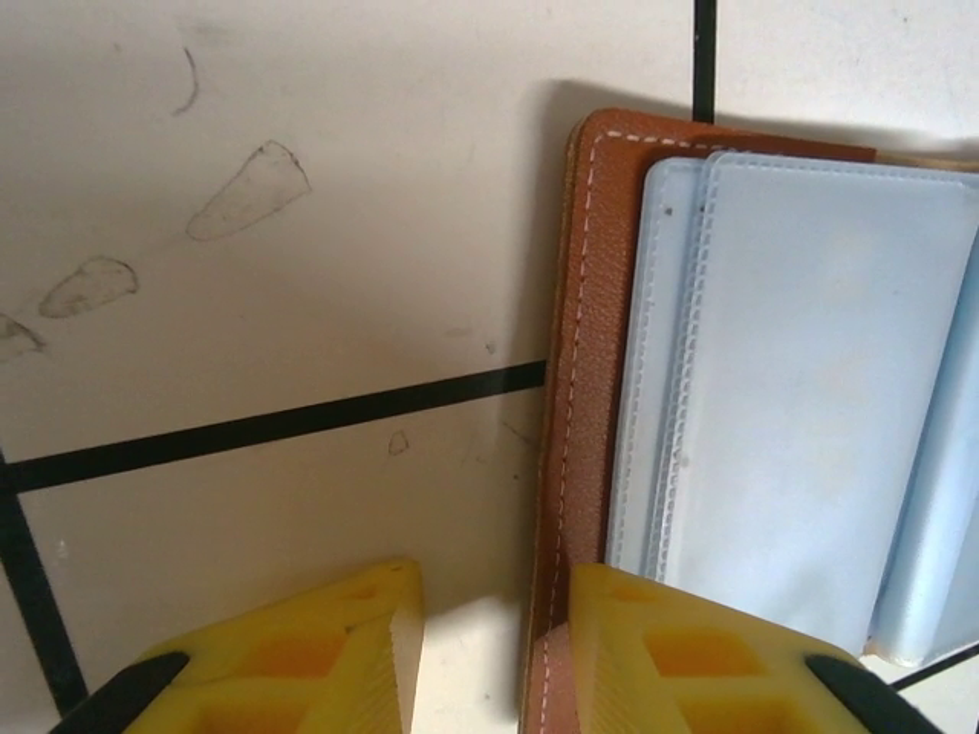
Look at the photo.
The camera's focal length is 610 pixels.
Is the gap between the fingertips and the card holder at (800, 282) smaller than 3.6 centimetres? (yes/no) no
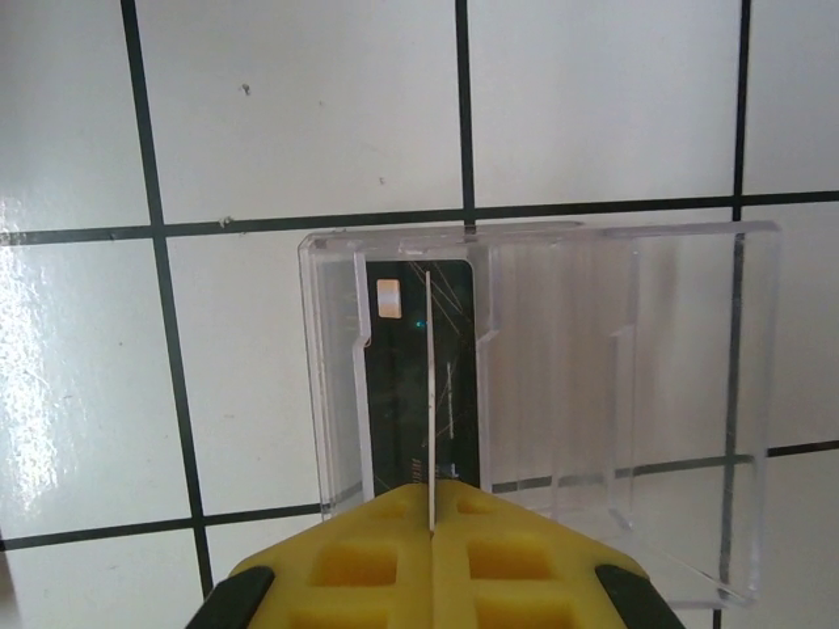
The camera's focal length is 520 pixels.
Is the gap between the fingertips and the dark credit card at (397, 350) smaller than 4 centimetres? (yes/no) no
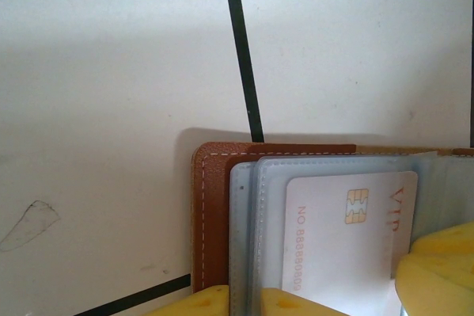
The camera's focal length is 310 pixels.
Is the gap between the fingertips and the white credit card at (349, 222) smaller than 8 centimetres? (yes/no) yes
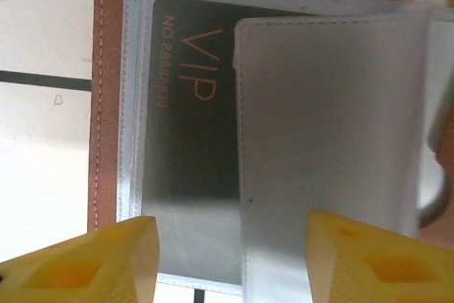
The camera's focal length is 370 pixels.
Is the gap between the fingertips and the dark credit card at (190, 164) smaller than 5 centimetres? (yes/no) yes
